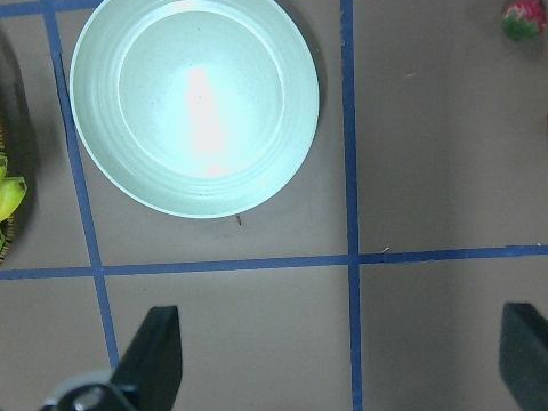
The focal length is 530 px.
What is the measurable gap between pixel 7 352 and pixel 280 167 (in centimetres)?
33.9

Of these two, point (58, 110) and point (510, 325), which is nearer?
point (510, 325)

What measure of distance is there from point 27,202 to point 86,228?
0.182 feet

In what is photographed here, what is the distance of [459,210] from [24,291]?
0.411 metres

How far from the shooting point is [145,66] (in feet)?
1.419

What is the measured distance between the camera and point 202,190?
460mm

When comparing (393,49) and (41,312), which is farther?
(41,312)

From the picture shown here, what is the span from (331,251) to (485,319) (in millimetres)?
162

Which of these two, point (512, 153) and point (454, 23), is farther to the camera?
point (512, 153)

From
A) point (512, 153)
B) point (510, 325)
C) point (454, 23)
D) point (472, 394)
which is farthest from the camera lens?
point (472, 394)

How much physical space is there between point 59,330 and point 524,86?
480 millimetres

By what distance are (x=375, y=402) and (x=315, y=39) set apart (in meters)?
0.358

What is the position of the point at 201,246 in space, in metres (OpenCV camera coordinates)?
(-0.066, 0.037, 0.493)

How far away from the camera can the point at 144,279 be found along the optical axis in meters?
0.508

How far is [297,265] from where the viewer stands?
0.492 meters

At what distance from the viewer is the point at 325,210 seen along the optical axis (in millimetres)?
472

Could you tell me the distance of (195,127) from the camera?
448 millimetres

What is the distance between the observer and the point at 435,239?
0.474m

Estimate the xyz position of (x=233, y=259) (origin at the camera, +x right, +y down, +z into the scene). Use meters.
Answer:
(-0.037, 0.050, 0.495)

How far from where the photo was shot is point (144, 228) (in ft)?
1.610

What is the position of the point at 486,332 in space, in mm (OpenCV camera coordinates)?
(203, 121, 503)

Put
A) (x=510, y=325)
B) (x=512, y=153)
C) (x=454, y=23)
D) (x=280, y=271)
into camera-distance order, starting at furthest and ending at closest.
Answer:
1. (x=280, y=271)
2. (x=512, y=153)
3. (x=454, y=23)
4. (x=510, y=325)

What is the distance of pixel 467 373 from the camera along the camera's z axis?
521 millimetres
